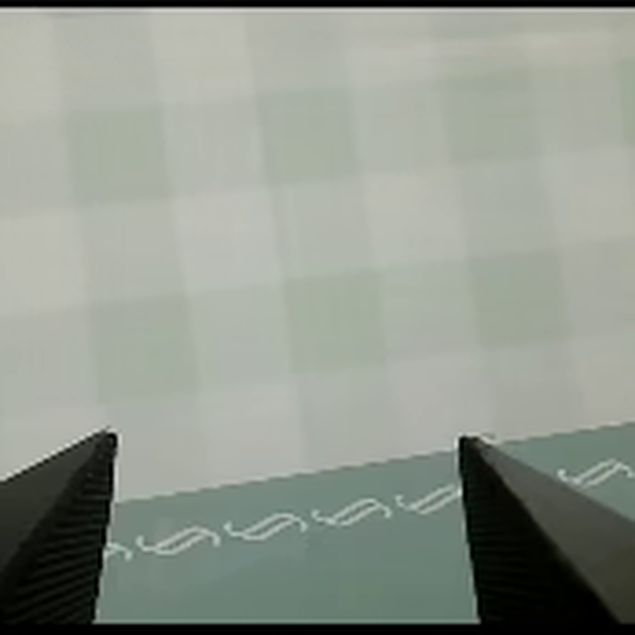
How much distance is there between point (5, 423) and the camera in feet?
1.108

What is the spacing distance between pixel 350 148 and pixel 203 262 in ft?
0.253

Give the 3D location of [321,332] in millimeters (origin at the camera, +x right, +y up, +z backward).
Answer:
(1, -6, -357)

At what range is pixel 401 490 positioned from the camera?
35.6 centimetres

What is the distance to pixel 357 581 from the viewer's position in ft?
1.149

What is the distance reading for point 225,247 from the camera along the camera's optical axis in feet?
1.165

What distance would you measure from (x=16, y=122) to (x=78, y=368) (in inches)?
3.97

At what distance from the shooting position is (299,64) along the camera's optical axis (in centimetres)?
36.6

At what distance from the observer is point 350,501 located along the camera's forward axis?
35.3 cm

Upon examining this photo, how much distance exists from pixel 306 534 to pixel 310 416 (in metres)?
0.047

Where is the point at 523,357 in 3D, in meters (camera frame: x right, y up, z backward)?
(0.085, -0.017, -0.368)

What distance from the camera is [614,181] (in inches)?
14.95

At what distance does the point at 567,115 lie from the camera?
1.245 feet

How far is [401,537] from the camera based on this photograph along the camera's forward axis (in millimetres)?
354

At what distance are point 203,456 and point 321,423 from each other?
0.049 m

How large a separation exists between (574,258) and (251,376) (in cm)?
14.5

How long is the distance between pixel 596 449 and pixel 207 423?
6.36 inches

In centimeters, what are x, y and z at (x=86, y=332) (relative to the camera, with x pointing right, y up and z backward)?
(-9.1, -0.6, -34.5)
